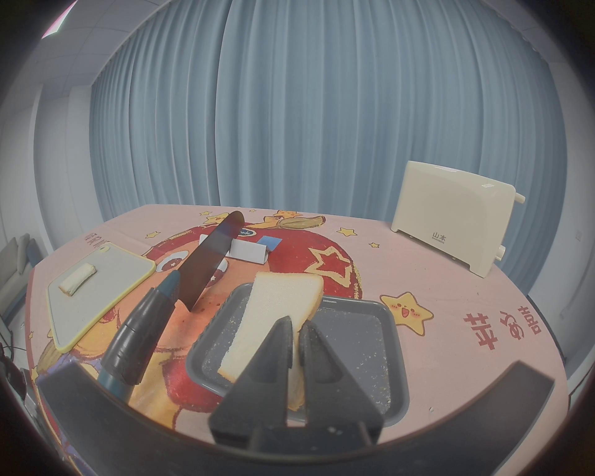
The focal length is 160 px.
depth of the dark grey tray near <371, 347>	0.11 m
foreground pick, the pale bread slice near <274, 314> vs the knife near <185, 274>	the pale bread slice
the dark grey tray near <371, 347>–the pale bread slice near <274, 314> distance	0.09 m
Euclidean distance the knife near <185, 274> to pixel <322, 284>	0.11 m
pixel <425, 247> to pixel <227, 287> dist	0.35 m
